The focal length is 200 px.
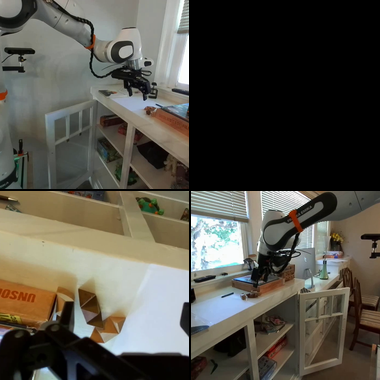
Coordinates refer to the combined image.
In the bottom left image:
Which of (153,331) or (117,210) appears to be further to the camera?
(117,210)

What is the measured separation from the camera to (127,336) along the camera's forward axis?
0.327 metres

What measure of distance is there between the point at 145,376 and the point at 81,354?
0.092 ft

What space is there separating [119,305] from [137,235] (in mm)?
154

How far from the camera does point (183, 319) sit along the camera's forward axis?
0.158 metres

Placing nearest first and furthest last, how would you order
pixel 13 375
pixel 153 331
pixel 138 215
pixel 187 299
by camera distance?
pixel 13 375 < pixel 187 299 < pixel 153 331 < pixel 138 215

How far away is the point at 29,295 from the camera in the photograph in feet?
0.820

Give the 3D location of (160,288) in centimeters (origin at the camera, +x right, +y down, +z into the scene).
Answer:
(8.5, 0.4, 26.2)

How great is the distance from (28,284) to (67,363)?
0.612ft

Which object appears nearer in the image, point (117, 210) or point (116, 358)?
point (116, 358)

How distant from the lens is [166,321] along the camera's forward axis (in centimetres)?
30.1

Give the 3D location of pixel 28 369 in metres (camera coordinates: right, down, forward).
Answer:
(-0.036, 0.046, 0.108)

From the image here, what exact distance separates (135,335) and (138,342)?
0.80 inches

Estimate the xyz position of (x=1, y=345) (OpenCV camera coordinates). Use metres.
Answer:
(-0.045, 0.030, 0.097)

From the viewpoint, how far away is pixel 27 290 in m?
0.257

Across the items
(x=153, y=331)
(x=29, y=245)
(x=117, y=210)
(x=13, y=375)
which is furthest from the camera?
(x=117, y=210)

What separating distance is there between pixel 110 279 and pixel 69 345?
169mm

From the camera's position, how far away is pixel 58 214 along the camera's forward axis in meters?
0.595

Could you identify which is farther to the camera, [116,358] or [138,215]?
[138,215]

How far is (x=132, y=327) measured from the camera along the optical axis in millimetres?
313

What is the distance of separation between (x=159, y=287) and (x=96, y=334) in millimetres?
120

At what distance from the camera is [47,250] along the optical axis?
0.231 metres

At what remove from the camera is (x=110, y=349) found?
35.5cm
